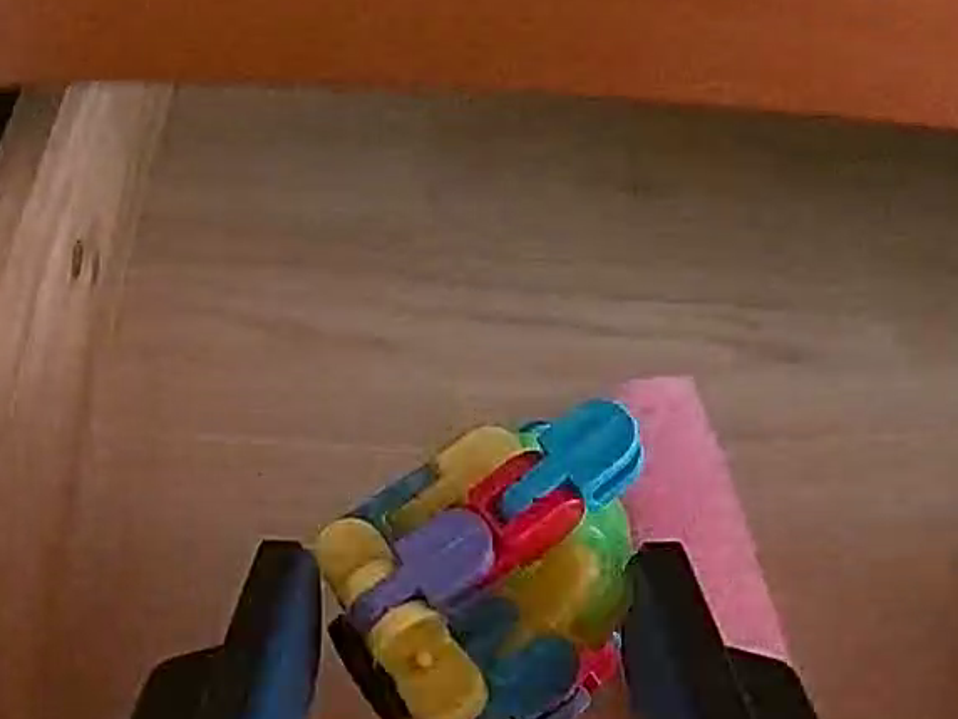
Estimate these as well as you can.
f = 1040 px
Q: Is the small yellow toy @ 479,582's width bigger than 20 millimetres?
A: Yes
